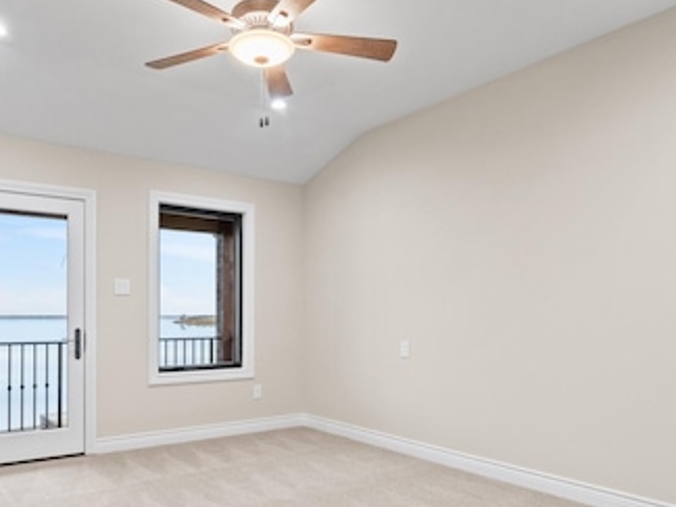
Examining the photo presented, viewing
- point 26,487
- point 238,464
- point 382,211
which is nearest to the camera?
point 26,487

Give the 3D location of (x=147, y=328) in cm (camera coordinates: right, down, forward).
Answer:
(-163, 65, 464)

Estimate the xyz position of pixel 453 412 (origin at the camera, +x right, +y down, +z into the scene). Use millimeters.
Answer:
(847, 1199, 4220)

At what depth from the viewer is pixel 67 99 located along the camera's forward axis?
394cm

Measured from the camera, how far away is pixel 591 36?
366 centimetres

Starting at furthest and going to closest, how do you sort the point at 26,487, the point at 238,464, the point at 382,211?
1. the point at 382,211
2. the point at 238,464
3. the point at 26,487

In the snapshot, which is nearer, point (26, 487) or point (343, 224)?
point (26, 487)

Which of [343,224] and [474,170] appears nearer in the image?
[474,170]

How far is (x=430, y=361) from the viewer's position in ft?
14.5

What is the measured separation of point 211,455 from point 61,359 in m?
1.43

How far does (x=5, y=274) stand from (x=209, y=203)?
1845 millimetres

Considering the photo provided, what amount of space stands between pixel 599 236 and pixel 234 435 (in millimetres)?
3396

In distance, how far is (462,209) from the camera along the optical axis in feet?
14.3

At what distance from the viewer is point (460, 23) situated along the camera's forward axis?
11.5ft

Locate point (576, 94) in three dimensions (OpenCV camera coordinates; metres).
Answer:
(1.42, -0.93, 3.75)

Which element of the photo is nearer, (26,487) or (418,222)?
(26,487)

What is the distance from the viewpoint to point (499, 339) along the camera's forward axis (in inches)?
158

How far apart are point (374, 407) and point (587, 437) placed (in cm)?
183

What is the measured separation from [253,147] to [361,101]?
3.49 ft

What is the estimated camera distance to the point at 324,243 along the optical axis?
5580 mm

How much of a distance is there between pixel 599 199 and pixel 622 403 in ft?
3.93

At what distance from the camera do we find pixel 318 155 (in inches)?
213

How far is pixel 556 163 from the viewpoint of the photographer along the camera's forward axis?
3817mm
